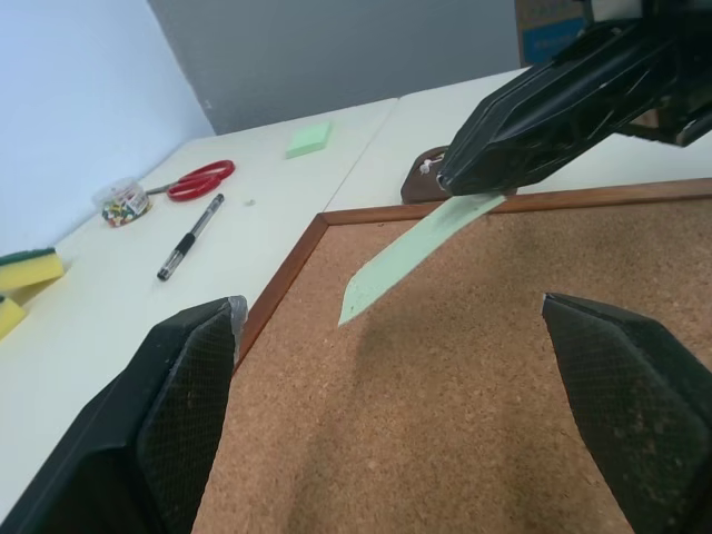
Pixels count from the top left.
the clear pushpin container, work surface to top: 0.04 meters.
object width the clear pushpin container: 0.06 meters.
